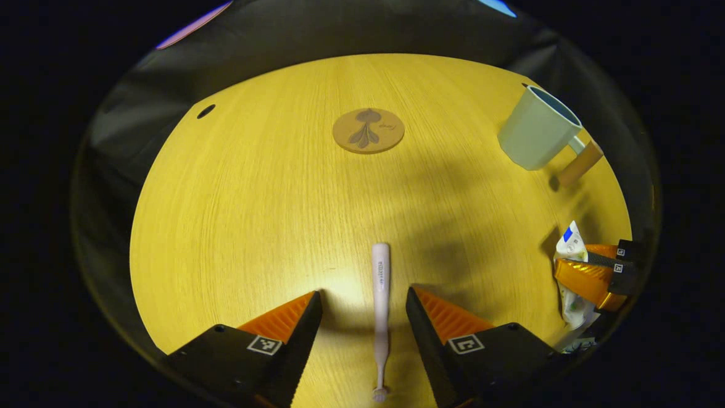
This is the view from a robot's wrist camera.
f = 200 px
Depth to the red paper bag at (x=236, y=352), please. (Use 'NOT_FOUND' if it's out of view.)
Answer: NOT_FOUND
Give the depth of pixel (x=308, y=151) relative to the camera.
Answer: Roughly 21.7 centimetres.
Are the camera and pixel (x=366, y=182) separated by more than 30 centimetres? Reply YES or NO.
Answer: NO.
